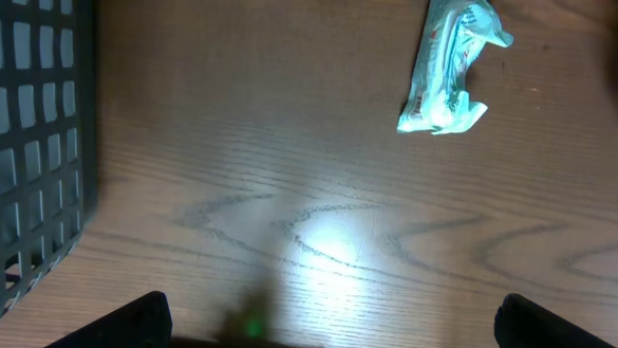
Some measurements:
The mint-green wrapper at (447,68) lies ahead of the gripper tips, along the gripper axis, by 20 centimeters.
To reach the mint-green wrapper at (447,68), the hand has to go right.
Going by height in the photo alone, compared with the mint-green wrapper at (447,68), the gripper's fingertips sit lower.
